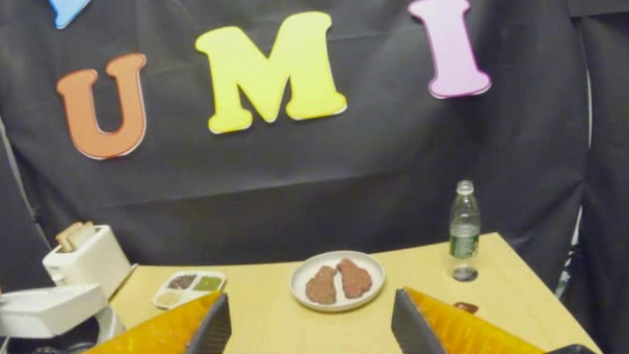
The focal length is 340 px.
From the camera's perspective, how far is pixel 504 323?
1.497ft

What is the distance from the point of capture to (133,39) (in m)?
0.748

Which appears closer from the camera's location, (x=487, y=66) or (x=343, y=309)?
(x=343, y=309)

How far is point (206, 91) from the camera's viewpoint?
0.811 meters

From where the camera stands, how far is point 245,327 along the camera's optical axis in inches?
22.59

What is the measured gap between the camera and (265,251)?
891 mm

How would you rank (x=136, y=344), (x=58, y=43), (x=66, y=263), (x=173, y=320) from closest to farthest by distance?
(x=136, y=344) < (x=173, y=320) < (x=66, y=263) < (x=58, y=43)

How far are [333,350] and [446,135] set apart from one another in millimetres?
638

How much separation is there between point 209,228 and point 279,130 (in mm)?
356

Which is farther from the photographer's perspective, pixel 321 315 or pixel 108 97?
pixel 108 97

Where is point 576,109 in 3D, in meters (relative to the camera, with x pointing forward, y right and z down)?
(0.764, 0.794, -0.221)

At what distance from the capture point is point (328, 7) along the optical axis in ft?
2.552

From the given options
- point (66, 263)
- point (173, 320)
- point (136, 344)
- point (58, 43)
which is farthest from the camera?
point (58, 43)

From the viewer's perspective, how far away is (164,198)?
855 mm

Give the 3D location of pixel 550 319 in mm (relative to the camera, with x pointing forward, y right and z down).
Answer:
(423, 409, 282)

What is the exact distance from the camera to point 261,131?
83.7 centimetres

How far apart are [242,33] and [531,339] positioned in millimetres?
982

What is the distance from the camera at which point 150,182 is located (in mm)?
844

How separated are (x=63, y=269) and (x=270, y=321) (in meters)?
0.478

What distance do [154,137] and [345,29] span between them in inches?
23.61

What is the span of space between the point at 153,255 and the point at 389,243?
688mm

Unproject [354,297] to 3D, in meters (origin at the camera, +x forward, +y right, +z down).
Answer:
(0.614, 0.078, 0.266)

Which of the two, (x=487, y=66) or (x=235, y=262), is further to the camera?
(x=235, y=262)
